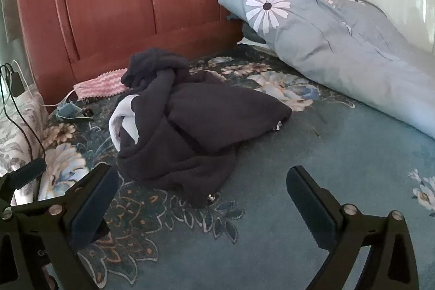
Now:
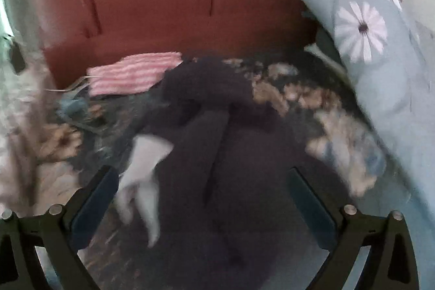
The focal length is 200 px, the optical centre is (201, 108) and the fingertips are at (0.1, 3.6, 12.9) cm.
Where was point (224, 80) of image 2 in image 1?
[166, 55]
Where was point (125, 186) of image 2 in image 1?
[113, 121]
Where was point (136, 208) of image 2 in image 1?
[122, 135]
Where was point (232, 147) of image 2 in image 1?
[180, 89]
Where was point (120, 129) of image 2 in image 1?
[104, 115]
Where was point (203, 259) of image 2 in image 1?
[175, 153]
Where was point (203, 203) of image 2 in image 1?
[164, 117]
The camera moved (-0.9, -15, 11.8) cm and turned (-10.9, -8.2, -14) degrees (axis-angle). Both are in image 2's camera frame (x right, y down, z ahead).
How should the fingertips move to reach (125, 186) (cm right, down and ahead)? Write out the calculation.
Match in image 1: (113, 121)
Lens distortion: too large to triangulate
Depth by eye ≈ 19.9 cm
Right of the camera ≈ -8.5 cm
Down from the camera ≈ 8.7 cm
Offset = (right, down, depth) - fingertips = (-8.5, 8.7, 19.9) - (0.1, 3.6, 12.9) = (-8.6, 5.1, 7.0) cm
Between the fingers? no
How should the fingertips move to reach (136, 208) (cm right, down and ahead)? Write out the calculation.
Match in image 1: (122, 135)
Lens distortion: too large to triangulate
Depth by eye ≈ 18.9 cm
Right of the camera ≈ -7.0 cm
Down from the camera ≈ 10.9 cm
Offset = (right, down, depth) - fingertips = (-7.0, 10.9, 18.9) - (0.1, 3.6, 12.9) = (-7.1, 7.3, 6.0) cm
Between the fingers? no
